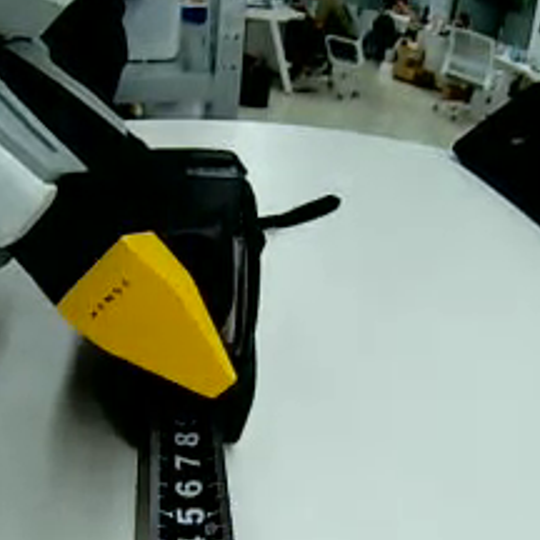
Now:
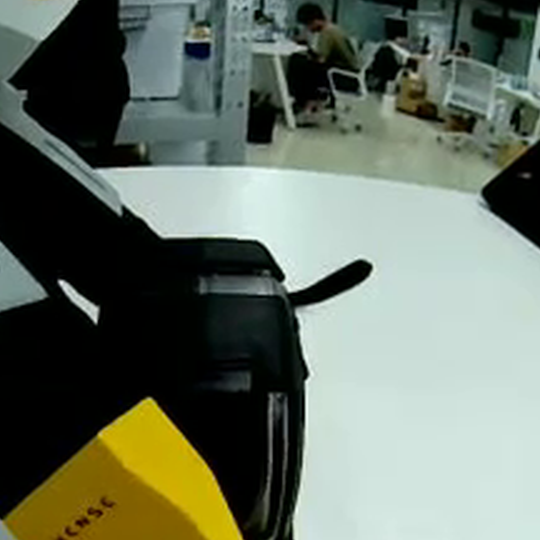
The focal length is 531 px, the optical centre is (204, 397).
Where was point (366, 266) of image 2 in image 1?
[335, 200]
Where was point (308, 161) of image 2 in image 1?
[304, 125]
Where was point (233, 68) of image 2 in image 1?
[228, 33]
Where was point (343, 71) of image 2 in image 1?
[340, 37]
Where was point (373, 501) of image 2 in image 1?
[325, 368]
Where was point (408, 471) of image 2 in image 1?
[357, 350]
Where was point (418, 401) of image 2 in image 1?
[370, 301]
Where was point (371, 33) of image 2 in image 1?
[370, 2]
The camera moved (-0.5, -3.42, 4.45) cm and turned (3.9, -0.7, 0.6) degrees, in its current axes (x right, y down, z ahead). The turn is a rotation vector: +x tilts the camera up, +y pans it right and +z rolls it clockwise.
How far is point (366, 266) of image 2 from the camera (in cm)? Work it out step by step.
In image 1: (335, 200)
Lens distortion: too large to triangulate
Depth by eye ~ 30.5 cm
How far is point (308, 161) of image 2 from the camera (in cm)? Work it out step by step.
In image 1: (304, 125)
Lens distortion: too large to triangulate
Depth by eye ~ 295.1 cm
